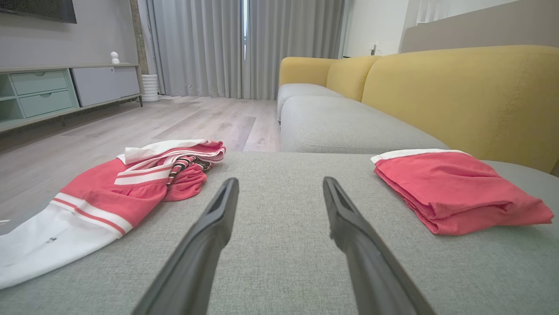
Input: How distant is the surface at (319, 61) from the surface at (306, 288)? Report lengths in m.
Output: Roughly 2.926 meters in a straight line.
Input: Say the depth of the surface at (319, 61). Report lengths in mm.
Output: It's roughly 2690 millimeters from the lens.
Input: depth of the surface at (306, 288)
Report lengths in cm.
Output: Estimated at 19.0 centimeters.
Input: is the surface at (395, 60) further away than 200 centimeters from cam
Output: No.
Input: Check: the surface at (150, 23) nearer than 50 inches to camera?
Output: No.
